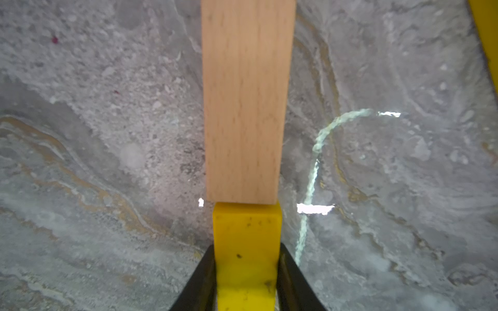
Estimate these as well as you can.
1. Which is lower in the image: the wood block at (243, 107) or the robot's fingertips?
the robot's fingertips
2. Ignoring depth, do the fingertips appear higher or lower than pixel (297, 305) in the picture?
higher
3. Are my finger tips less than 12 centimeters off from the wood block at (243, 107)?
yes
